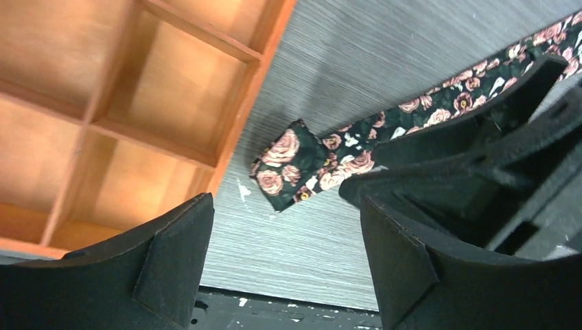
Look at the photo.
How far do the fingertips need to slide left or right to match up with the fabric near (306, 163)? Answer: 14 millimeters to the right
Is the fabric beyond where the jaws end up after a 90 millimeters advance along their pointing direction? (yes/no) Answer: no
